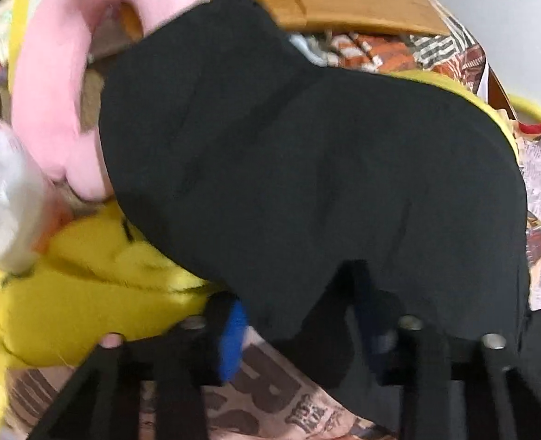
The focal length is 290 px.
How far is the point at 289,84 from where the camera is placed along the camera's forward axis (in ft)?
0.415

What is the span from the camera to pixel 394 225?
0.376 ft

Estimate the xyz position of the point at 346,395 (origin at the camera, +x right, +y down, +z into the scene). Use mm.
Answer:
(30, 75, 101)

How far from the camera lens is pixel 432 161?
0.122 metres

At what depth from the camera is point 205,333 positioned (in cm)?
7.9

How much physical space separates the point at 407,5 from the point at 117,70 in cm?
42.1

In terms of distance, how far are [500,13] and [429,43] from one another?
80.9 centimetres

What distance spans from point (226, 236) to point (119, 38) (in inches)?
9.12

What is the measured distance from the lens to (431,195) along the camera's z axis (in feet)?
0.387

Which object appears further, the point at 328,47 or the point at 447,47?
the point at 447,47

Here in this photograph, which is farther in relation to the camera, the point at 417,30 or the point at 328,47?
the point at 417,30

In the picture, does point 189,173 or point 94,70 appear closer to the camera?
point 189,173

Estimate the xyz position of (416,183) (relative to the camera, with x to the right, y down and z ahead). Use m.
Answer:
(0.067, -0.016, 0.119)

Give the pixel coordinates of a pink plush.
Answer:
(84, 37)

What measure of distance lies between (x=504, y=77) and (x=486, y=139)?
51.64 inches

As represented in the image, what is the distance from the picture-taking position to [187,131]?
0.115 metres

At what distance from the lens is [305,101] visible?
125 millimetres

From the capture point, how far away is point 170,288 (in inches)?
3.96
